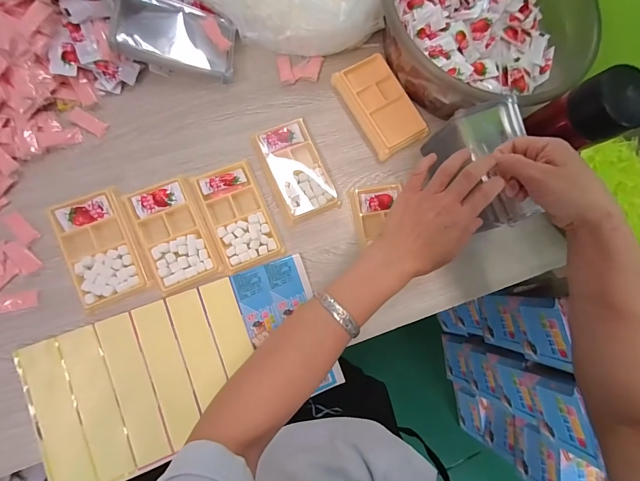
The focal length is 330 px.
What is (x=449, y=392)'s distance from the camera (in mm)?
1106

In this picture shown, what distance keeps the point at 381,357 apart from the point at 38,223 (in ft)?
3.56

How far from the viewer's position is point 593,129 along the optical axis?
0.36 meters

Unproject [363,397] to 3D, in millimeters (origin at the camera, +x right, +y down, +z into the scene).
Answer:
(58, 210, 440)

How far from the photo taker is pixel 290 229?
43.8 centimetres

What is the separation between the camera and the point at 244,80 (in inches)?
18.24

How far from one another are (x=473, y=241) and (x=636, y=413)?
23.1 centimetres

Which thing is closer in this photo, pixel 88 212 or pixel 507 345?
pixel 88 212

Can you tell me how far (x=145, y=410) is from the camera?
382 mm

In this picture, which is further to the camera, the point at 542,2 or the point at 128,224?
the point at 542,2

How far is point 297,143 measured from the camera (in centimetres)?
45.0

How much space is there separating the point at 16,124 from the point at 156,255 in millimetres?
238

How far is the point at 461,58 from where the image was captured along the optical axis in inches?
17.18

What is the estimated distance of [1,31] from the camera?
0.38 metres

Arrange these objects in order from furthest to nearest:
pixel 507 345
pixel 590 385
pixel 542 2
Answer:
pixel 507 345 > pixel 542 2 > pixel 590 385

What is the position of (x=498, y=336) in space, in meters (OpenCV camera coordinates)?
(0.438, 0.235, 0.809)

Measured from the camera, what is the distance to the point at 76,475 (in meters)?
0.36

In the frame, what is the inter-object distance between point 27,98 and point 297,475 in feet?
1.74

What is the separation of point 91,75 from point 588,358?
0.66 m

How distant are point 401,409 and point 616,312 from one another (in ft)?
3.33

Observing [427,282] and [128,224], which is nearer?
[128,224]

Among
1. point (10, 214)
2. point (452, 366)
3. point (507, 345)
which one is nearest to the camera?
point (10, 214)

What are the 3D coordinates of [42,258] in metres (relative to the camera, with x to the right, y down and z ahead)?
(-0.330, 0.022, 0.392)
